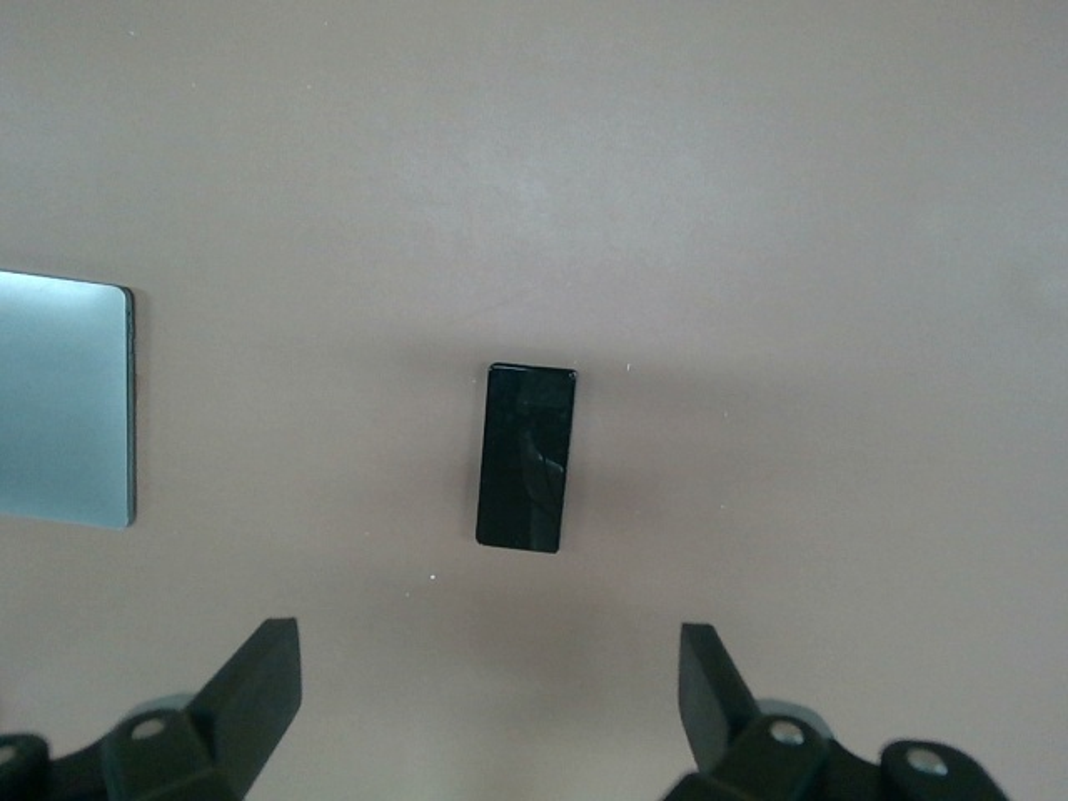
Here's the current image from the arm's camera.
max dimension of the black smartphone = 15.5 centimetres
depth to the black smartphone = 52.9 centimetres
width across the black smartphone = 6.9 centimetres
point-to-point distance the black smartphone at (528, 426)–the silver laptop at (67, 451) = 39.6 centimetres
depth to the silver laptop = 54.8 centimetres
